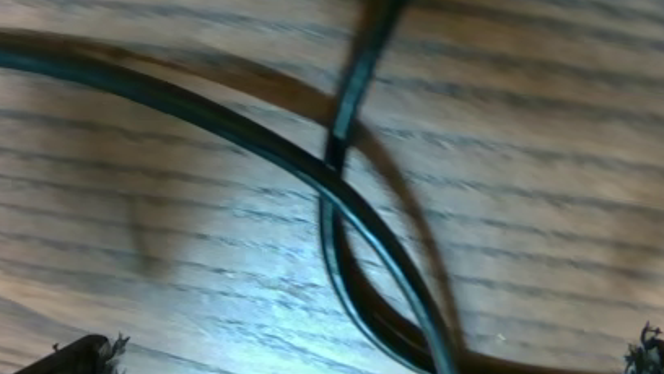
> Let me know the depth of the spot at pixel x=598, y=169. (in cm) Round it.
9 centimetres
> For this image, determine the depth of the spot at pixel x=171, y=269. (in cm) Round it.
11 centimetres
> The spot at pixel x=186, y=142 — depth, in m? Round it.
0.10 metres
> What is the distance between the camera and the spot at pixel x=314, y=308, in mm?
113 millimetres
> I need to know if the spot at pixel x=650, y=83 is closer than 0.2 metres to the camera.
Yes
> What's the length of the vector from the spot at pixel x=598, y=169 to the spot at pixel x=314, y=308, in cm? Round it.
6 centimetres
